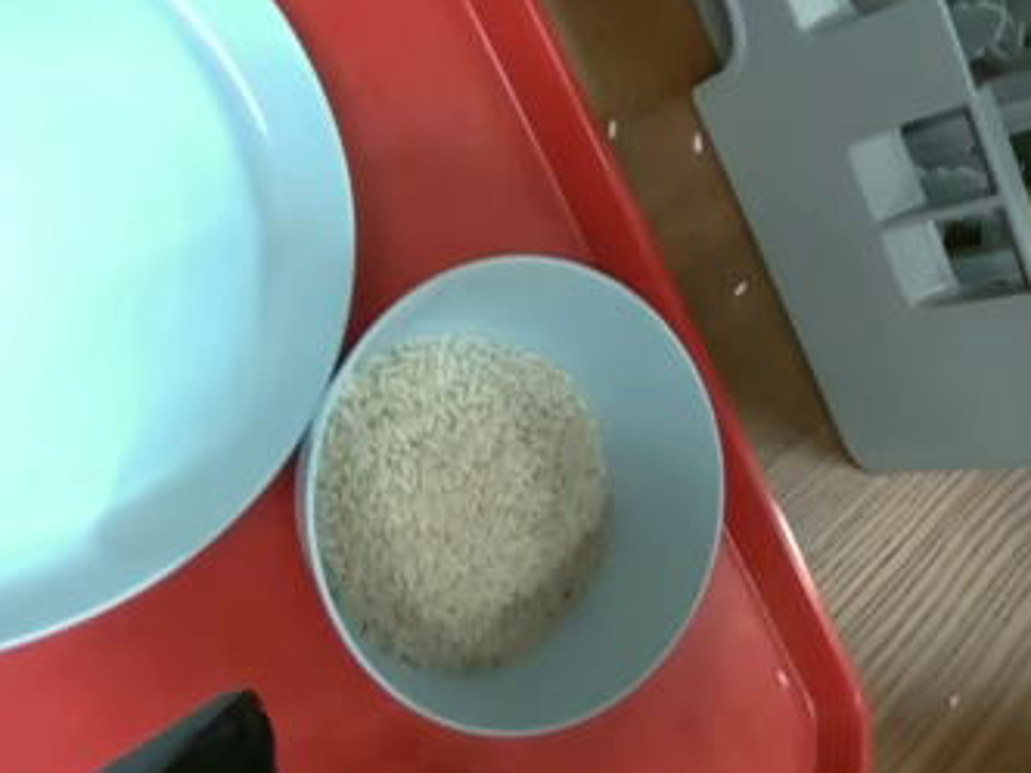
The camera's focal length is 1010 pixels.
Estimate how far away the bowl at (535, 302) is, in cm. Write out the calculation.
Physical span ≈ 11.9 cm
Edges: (355, 655), (673, 336)
Apparent span = √((673 - 355)² + (655 - 336)²) = 450 px
Distance = focal length × physical span / apparent span = 1010 × 11.9 / 450 = 26.7 cm
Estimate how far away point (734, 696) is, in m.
0.352
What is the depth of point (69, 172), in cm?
23.2
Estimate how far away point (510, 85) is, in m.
0.307
